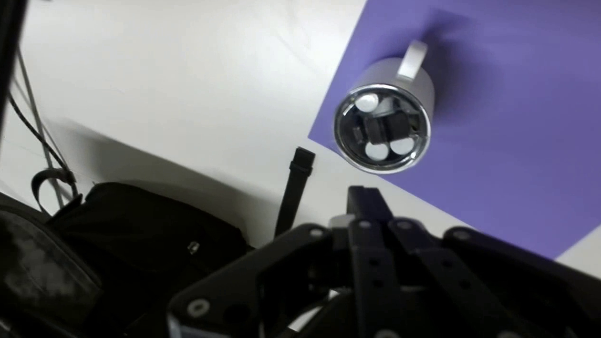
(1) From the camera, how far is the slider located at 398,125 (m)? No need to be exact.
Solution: About 0.30m.
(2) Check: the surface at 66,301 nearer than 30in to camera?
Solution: Yes.
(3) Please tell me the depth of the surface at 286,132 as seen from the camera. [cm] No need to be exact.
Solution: About 46cm.
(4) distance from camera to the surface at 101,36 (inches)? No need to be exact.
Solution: About 19in.
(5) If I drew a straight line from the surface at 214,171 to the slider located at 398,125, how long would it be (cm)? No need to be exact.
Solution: About 33cm.
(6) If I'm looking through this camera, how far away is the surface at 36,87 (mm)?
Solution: About 594mm.
